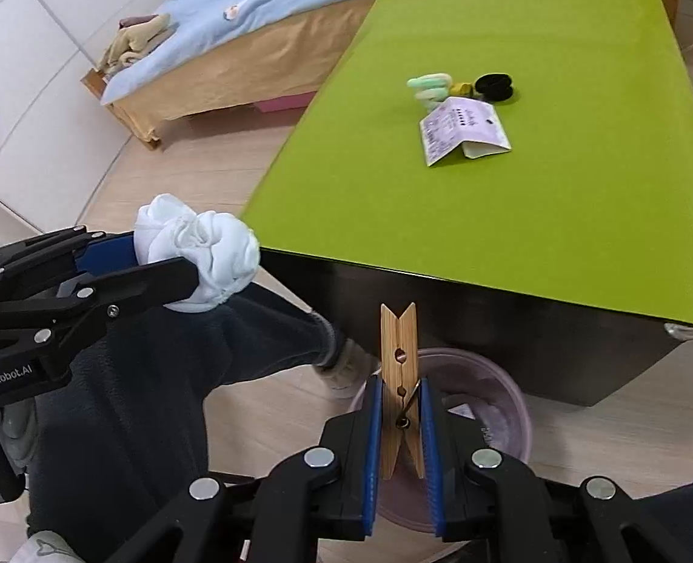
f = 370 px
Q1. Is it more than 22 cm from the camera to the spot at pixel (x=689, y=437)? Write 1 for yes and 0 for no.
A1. 1

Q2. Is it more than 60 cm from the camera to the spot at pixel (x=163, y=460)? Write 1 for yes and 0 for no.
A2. 0

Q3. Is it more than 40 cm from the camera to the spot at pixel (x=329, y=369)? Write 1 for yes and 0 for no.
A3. 1

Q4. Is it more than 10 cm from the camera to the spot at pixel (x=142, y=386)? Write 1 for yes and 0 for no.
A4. 1

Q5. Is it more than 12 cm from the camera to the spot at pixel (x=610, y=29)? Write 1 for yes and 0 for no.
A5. 1

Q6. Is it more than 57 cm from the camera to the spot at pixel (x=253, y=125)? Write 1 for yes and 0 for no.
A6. 1

